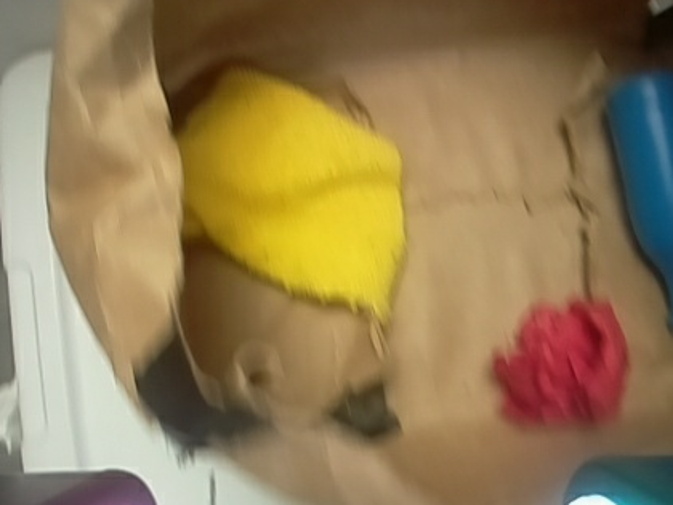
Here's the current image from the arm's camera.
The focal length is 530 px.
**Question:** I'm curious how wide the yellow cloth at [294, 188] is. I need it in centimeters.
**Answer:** 10.4 centimeters

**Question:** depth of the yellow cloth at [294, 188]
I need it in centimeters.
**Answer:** 22.0 centimeters

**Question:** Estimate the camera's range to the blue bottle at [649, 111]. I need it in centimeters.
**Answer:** 21.0 centimeters

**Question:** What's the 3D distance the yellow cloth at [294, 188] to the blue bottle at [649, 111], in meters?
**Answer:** 0.150 meters

